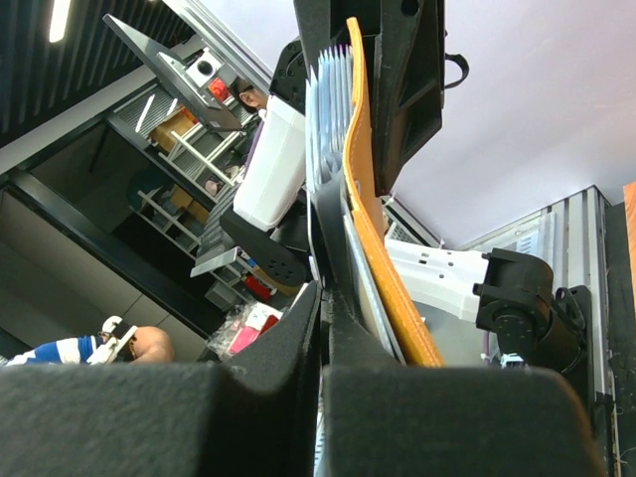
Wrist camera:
- How far is the spot at (494, 260) from me, looking through this camera?
- 0.44 meters
- For this image, is the spot at (69, 266) less than 2 meters away from the camera? Reply YES or NO.
- NO
- Give me the range from the camera to the spot at (206, 350).
- 3.90 meters
- Quick one: depth of the spot at (101, 117)?
- 4.29 meters
- What's the camera's distance to the spot at (234, 360)?
- 0.08 meters
